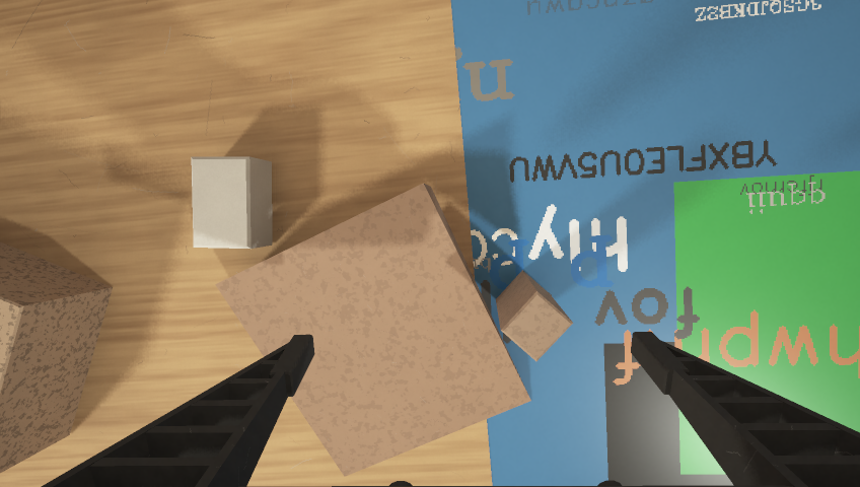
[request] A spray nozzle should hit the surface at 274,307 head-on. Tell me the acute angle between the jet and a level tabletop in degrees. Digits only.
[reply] 76
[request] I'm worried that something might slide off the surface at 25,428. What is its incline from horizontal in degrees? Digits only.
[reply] 90
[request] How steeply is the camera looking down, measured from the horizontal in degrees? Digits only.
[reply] 83
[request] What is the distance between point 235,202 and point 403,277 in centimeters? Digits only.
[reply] 8.3
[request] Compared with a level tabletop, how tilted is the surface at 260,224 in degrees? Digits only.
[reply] 90
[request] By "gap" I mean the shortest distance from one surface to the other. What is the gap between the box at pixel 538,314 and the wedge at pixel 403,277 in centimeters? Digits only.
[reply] 0.5
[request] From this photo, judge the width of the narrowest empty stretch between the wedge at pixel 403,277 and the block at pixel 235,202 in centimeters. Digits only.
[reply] 0.8
